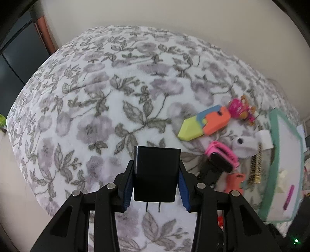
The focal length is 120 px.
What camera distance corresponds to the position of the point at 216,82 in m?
0.243

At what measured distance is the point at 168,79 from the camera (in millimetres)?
237

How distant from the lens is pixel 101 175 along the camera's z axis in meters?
0.167

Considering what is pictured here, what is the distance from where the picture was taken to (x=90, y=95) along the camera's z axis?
0.724 feet

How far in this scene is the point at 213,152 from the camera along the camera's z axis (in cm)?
14.9

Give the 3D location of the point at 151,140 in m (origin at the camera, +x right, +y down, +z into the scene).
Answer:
(-0.004, 0.011, 0.190)

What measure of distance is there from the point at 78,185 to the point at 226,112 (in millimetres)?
291

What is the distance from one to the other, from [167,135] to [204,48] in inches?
13.65

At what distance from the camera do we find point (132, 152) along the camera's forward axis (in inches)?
7.16

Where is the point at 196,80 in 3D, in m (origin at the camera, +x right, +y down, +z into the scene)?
(0.096, -0.120, 0.240)

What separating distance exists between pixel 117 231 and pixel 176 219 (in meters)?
0.095

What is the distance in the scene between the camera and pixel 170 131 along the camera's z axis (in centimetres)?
19.6

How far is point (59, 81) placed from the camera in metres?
0.247

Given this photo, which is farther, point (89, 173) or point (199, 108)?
point (199, 108)

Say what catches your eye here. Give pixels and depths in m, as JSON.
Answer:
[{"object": "floral blanket", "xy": [93, 108], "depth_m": 0.209}, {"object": "black plug adapter", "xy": [156, 172], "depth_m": 0.099}]

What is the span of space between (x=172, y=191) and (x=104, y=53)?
39.3 centimetres

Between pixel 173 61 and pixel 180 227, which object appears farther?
pixel 173 61
